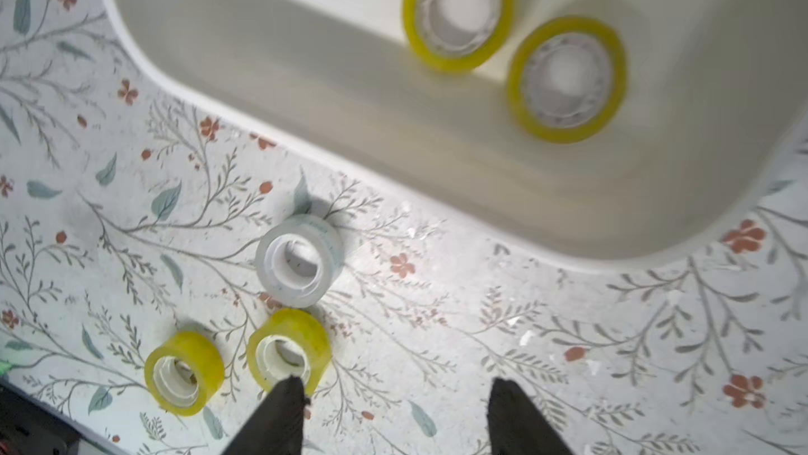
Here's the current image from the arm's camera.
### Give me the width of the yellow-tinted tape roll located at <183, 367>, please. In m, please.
About 0.05 m.

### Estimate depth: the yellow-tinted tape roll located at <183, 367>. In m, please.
About 0.25 m.

